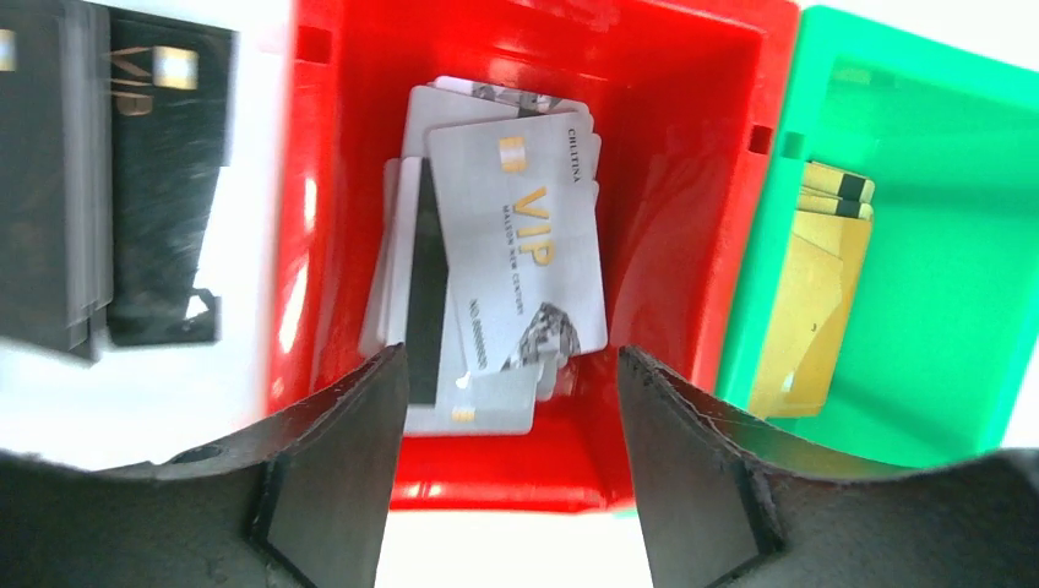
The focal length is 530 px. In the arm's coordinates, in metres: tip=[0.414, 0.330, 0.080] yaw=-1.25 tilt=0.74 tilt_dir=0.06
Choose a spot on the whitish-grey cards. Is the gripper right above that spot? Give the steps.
Whitish-grey cards: at (520, 245)
Going straight down, the gripper lands at: (486, 323)
Offset right in the picture ~ 0.012 m
Offset up in the picture ~ 0.027 m
Picture right, in the arm's axes = (cos(yaw), sin(yaw)) = (cos(-1.25), sin(-1.25)) = (0.315, -0.949)
Picture up, in the arm's axes = (-sin(yaw), cos(yaw)) = (0.949, 0.315)
Move = offset right * picture right + offset up * picture up = 0.012 * (0.315, -0.949) + 0.027 * (0.949, 0.315) = (0.029, -0.003) m
Goal = tip + move = (0.414, 0.330) + (0.029, -0.003) = (0.443, 0.327) m
Length of the move = sqrt(0.029**2 + (-0.003)**2) = 0.029 m
Lined up (within 0.02 m)? 0.029 >= 0.02, so no
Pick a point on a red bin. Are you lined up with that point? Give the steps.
Red bin: at (700, 184)
Going straight down, the gripper lands at: (486, 323)
Offset right in the picture ~ 0.057 m
Offset up in the picture ~ 0.047 m
Picture right, in the arm's axes = (cos(yaw), sin(yaw)) = (cos(-1.25), sin(-1.25)) = (0.315, -0.949)
Picture up, in the arm's axes = (-sin(yaw), cos(yaw)) = (0.949, 0.315)
Move = offset right * picture right + offset up * picture up = 0.057 * (0.315, -0.949) + 0.047 * (0.949, 0.315) = (0.063, -0.039) m
Goal = tip + move = (0.414, 0.330) + (0.063, -0.039) = (0.477, 0.291) m
Length of the move = sqrt(0.063**2 + (-0.039)**2) = 0.074 m
Lined up (within 0.02 m)? 0.074 >= 0.02, so no
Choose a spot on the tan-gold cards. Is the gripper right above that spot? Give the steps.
Tan-gold cards: at (809, 308)
Going straight down, the gripper lands at: (486, 323)
Offset right in the picture ~ 0.146 m
Offset up in the picture ~ -0.004 m
Picture right, in the arm's axes = (cos(yaw), sin(yaw)) = (cos(-1.25), sin(-1.25)) = (0.315, -0.949)
Picture up, in the arm's axes = (-sin(yaw), cos(yaw)) = (0.949, 0.315)
Move = offset right * picture right + offset up * picture up = 0.146 * (0.315, -0.949) + (-0.004) * (0.949, 0.315) = (0.042, -0.140) m
Goal = tip + move = (0.414, 0.330) + (0.042, -0.140) = (0.456, 0.190) m
Length of the move = sqrt(0.042**2 + (-0.140)**2) = 0.146 m
Lined up (within 0.02 m)? 0.146 >= 0.02, so no
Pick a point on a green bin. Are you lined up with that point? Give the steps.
Green bin: at (933, 245)
Going straight down, the gripper lands at: (486, 323)
Offset right in the picture ~ 0.176 m
Offset up in the picture ~ 0.026 m
Picture right, in the arm's axes = (cos(yaw), sin(yaw)) = (cos(-1.25), sin(-1.25)) = (0.315, -0.949)
Picture up, in the arm's axes = (-sin(yaw), cos(yaw)) = (0.949, 0.315)
Move = offset right * picture right + offset up * picture up = 0.176 * (0.315, -0.949) + 0.026 * (0.949, 0.315) = (0.080, -0.159) m
Goal = tip + move = (0.414, 0.330) + (0.080, -0.159) = (0.494, 0.171) m
Length of the move = sqrt(0.080**2 + (-0.159)**2) = 0.178 m
Lined up (within 0.02 m)? 0.178 >= 0.02, so no
